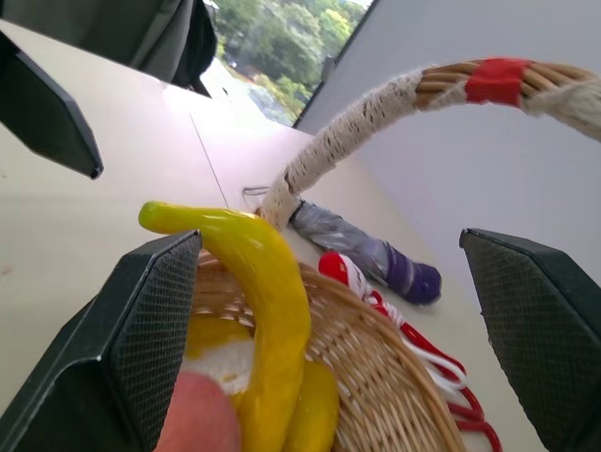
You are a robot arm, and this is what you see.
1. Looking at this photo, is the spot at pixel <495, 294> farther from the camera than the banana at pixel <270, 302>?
nope
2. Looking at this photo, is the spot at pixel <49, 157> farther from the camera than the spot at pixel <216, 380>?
nope
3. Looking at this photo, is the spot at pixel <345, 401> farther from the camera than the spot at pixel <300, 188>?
yep
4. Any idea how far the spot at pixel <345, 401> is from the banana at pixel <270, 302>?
0.126 m
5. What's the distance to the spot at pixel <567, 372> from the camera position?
0.065 m
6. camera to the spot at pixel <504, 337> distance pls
0.084 m
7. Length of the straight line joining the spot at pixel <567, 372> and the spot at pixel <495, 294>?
0.024 m
